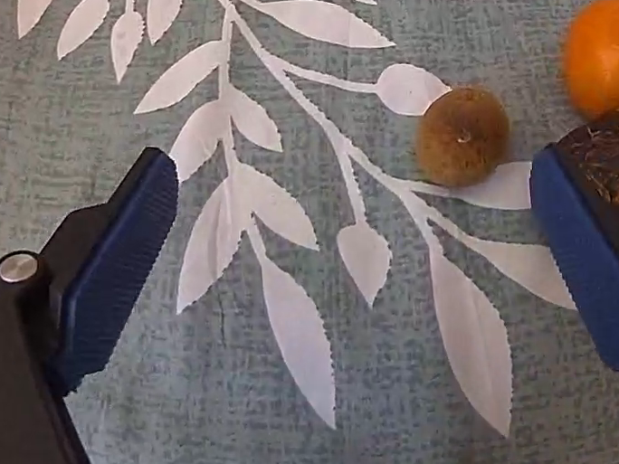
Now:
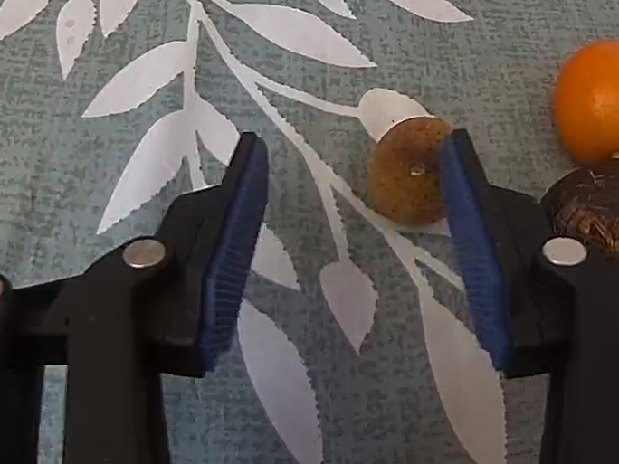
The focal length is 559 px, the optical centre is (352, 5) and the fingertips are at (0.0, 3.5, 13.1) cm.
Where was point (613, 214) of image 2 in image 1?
[611, 170]
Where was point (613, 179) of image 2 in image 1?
[610, 134]
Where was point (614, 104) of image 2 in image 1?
[616, 59]
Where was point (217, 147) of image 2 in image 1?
[250, 130]
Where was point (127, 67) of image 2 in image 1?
[171, 68]
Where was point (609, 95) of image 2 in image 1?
[612, 50]
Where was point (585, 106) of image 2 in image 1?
[590, 64]
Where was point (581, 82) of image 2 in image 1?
[586, 41]
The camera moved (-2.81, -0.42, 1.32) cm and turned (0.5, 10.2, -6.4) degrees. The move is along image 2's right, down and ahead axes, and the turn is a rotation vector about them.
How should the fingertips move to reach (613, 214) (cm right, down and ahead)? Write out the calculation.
Same point in image 1: (611, 170)
Lens distortion: too large to triangulate
Depth ≈ 12.0 cm
Right of the camera ≈ 6.4 cm
Down from the camera ≈ 5.2 cm
From the fingertips = (right, down, depth) - fingertips = (6.4, 5.2, 12.0) - (0.0, 3.5, 13.1) = (6.4, 1.7, -1.1) cm
Would closing now pinch that exact spot? no
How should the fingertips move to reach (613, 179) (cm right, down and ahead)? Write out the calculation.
Same point in image 1: (610, 134)
Lens distortion: large, but it has little effect on this depth
Without the rotation = (610, 134) rotated by (-0.5, -10.2, 6.4) degrees = (483, 152)
Shift in x = 483 - 613 = -130 px
Pixels from centre = 483 - 352 = 131 px
Depth = (focal length * move right - pixels from centre * move ahead) / shift = (559 * (-2.81) - 131 * 1.32) / (-130) = (-1570.79 - 172.92) / (-130) = -1743.71 / (-130) = 13.4 cm
Right of the camera ≈ 7.0 cm
Down from the camera ≈ 4.7 cm
From the fingertips = (right, down, depth) - fingertips = (7.0, 4.7, 13.4) - (0.0, 3.5, 13.1) = (7.0, 1.2, 0.3) cm
Would closing now pinch that exact spot? no
